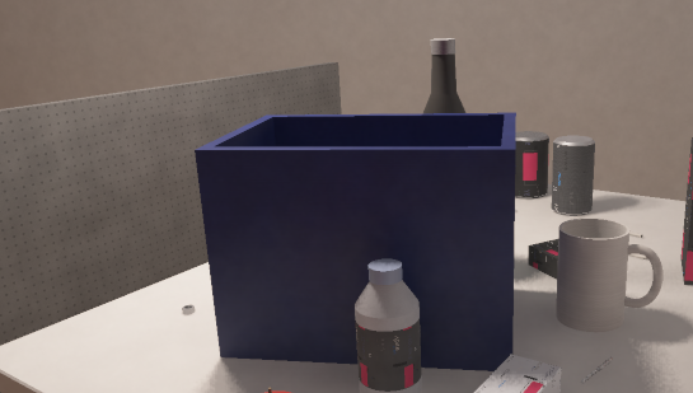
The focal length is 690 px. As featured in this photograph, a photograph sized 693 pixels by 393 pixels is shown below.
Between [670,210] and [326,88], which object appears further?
[326,88]

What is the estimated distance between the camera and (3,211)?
1.046 m

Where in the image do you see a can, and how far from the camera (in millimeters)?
(532, 164), 1191 millimeters

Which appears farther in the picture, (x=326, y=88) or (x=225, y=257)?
(x=326, y=88)

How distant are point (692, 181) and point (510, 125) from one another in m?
0.267

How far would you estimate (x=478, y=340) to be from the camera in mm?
656

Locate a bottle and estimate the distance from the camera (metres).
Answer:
(388, 337), 0.599 metres

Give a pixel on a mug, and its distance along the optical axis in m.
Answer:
(598, 274), 0.704 m

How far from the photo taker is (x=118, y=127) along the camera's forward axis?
1172 mm

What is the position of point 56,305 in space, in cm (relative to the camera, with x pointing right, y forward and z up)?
(-45.7, 112.8, -17.3)

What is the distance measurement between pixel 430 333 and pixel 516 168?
609mm

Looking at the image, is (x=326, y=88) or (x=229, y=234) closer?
(x=229, y=234)

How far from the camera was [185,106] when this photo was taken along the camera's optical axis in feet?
4.160

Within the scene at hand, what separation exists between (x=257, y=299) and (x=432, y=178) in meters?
0.219

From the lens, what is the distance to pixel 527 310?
78.3 centimetres

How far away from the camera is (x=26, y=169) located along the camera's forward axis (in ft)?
3.491

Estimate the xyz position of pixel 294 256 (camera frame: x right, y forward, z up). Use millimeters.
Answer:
(-50, 676, -58)

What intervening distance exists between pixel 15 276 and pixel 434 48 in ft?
2.331

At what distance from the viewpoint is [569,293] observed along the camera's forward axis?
0.728 metres

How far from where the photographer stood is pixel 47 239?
1103 millimetres
